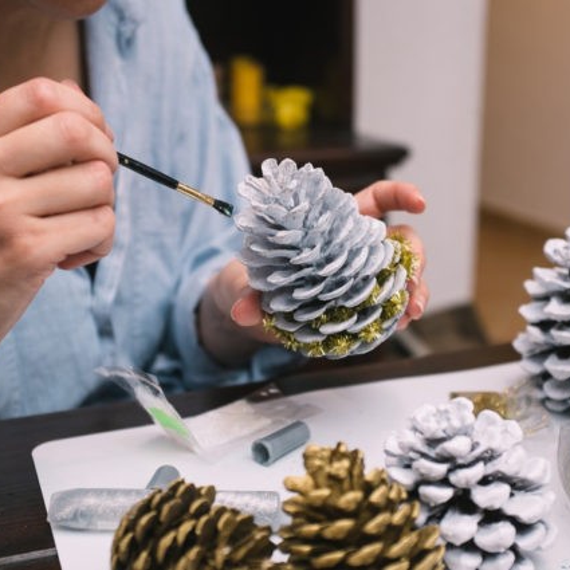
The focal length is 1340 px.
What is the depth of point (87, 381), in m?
0.700
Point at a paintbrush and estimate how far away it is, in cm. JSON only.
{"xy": [175, 184], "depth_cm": 57.9}
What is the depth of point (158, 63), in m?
0.775
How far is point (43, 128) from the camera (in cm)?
50.5
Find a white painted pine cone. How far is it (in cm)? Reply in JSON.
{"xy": [321, 263], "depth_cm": 54.0}
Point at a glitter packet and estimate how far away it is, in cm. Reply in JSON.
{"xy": [212, 421], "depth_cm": 58.5}
